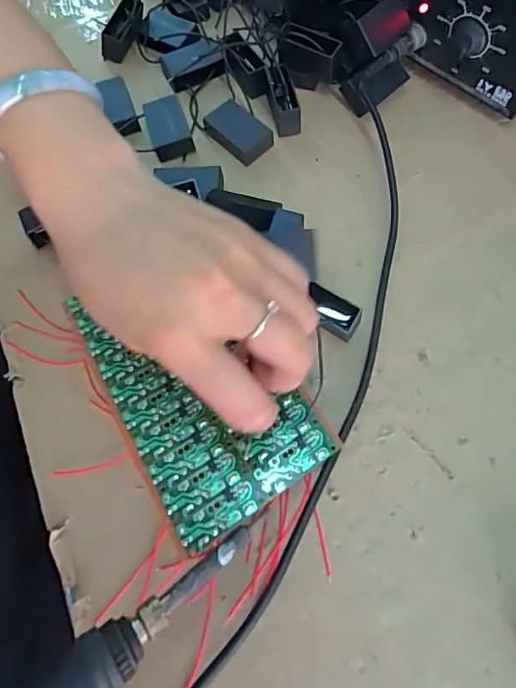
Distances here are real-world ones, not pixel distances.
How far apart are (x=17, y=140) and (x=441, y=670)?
0.311 meters

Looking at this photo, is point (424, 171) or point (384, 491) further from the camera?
point (424, 171)

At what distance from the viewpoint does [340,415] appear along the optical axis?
294 millimetres

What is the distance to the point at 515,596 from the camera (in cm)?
27.4

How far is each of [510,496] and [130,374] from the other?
21.3 centimetres

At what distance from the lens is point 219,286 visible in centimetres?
19.5

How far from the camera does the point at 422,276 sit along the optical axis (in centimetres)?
31.9

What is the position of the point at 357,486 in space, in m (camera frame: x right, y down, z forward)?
(0.054, 0.068, 0.292)

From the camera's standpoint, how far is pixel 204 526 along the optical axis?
278 millimetres

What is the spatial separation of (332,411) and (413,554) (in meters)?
0.076

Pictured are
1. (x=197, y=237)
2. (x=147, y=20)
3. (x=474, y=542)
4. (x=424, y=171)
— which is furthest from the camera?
(x=147, y=20)

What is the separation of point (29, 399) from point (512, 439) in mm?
276

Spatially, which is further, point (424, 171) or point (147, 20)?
point (147, 20)

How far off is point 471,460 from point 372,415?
55 mm

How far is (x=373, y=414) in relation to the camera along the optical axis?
0.981 ft

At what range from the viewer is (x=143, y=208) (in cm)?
21.0

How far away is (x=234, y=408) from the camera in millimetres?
206

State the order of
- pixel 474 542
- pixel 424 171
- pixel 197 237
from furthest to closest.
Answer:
pixel 424 171
pixel 474 542
pixel 197 237

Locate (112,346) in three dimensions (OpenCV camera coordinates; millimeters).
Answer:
(-84, -5, 305)

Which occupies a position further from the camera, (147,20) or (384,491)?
(147,20)

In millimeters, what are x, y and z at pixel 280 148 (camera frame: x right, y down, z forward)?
(18, -152, 355)

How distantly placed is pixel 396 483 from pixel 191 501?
0.108m

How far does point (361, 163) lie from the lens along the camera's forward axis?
0.344 meters
